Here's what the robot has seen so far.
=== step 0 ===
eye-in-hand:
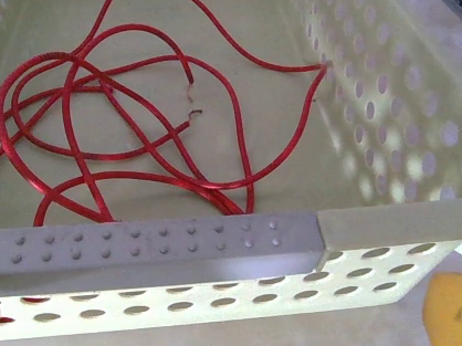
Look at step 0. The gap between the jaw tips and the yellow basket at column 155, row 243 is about 2.1 cm.
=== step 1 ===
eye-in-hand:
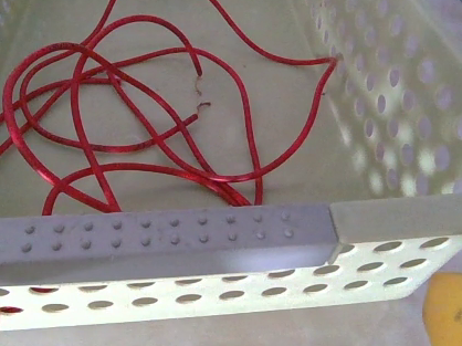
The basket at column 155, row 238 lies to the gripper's left.
